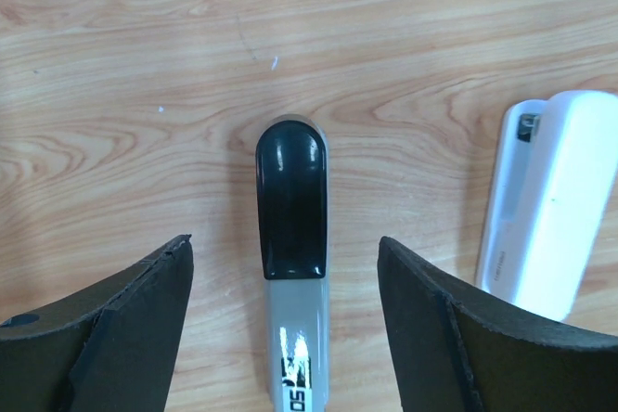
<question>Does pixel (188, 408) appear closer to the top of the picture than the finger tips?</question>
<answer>no</answer>
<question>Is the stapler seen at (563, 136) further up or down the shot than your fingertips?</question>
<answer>up</answer>
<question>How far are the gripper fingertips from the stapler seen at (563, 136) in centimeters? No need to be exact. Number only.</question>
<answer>12</answer>
